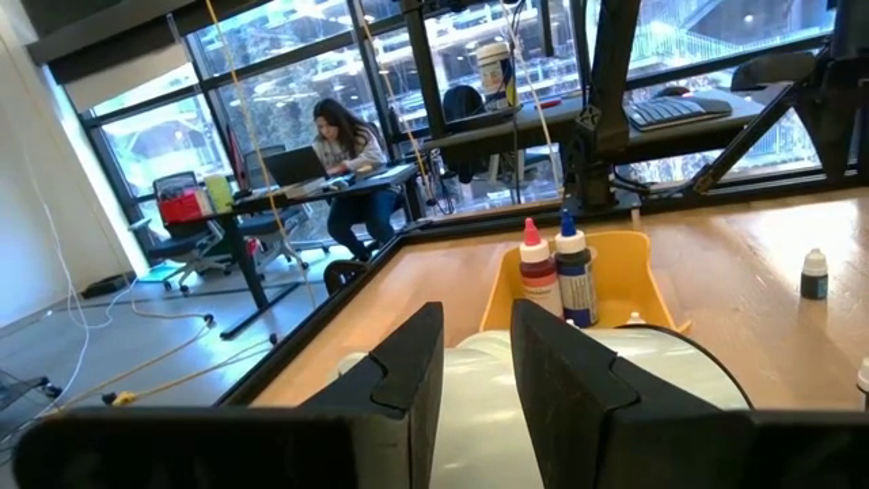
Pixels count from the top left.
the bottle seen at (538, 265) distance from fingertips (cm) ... 33.9
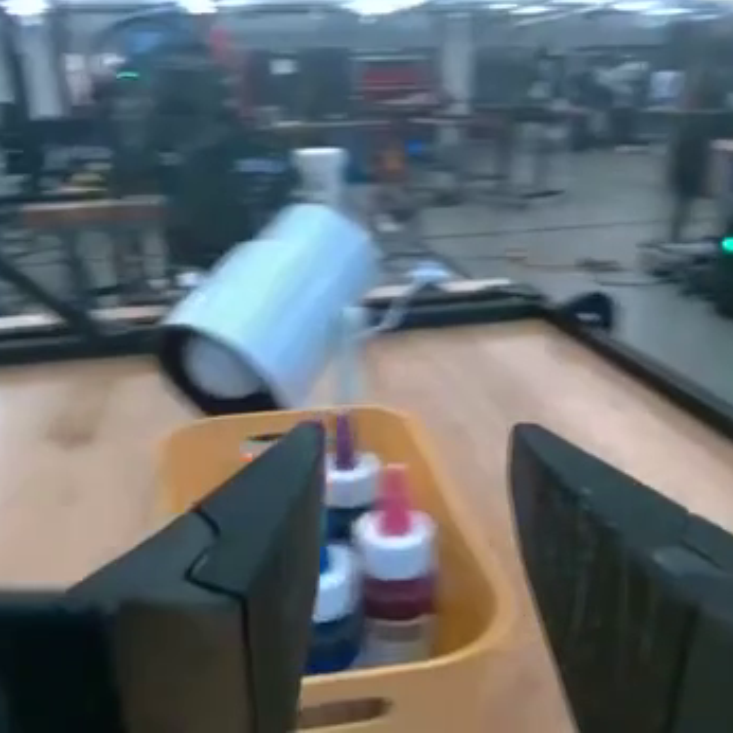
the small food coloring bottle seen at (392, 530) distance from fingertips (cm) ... 14.4
